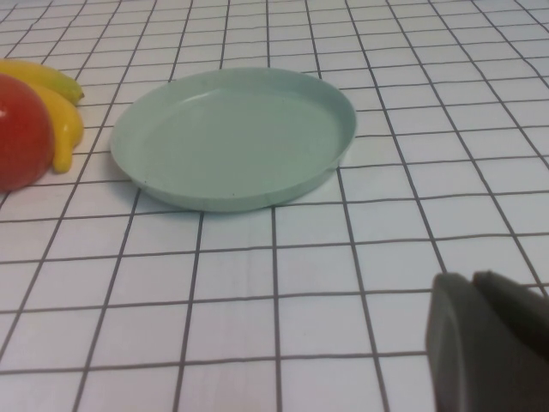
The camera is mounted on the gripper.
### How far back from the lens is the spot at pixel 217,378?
25.4 cm

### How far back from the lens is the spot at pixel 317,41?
56.6 cm

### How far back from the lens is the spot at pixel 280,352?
26.4 cm

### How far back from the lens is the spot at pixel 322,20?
61.1 cm

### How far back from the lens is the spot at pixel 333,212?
34.4 cm

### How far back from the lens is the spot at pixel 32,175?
37.6 cm

